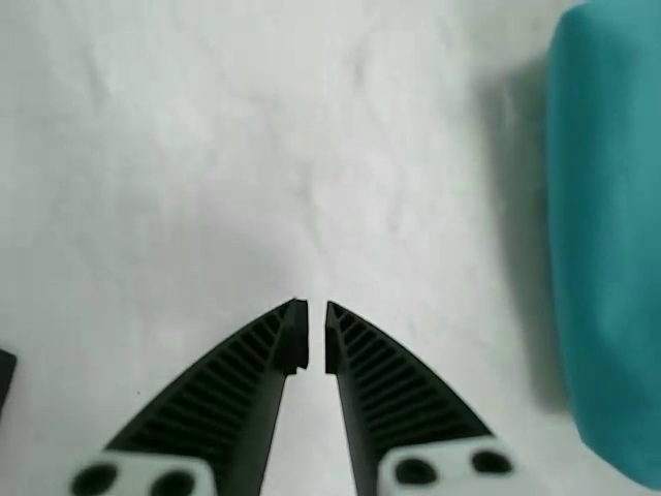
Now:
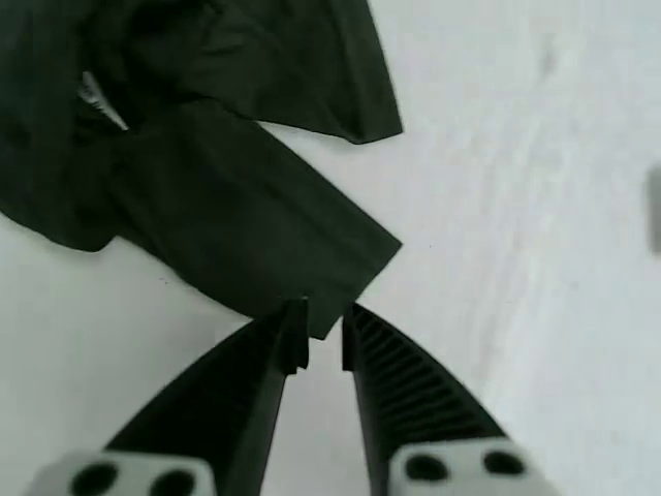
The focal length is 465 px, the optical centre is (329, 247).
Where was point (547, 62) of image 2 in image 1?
[103, 84]
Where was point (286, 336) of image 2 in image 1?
on the gripper
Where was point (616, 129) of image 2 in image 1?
[211, 146]
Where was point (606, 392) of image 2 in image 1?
[318, 460]
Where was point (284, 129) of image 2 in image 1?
out of view
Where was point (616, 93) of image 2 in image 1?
[194, 101]
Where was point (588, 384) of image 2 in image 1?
[296, 458]
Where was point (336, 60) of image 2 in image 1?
out of view
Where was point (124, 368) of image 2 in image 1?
out of view
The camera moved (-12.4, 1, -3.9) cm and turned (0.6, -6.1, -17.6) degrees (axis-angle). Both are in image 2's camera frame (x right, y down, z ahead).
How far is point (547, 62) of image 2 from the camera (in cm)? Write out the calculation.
In image 1: (103, 84)
Lens distortion: small
Corrected for the turn = (103, 84) rotated by (-0.6, 6.1, 17.6) degrees = (217, 45)
Parallax in x = 217 - 547 = -330 px
Pixels from centre = 217 - 329 = -112 px
Depth = (focal length * move right - pixels from centre * move ahead) / parallax = (465 * (-12.4) - (-112) * (-3.9)) / (-330) = (-5766 - 436.8) / (-330) = -6202.8 / (-330) = 18.8 cm
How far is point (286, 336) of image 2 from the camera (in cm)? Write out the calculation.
In image 1: it moves with the camera, so can't triangulate
Estimated depth ≈ 11.7 cm
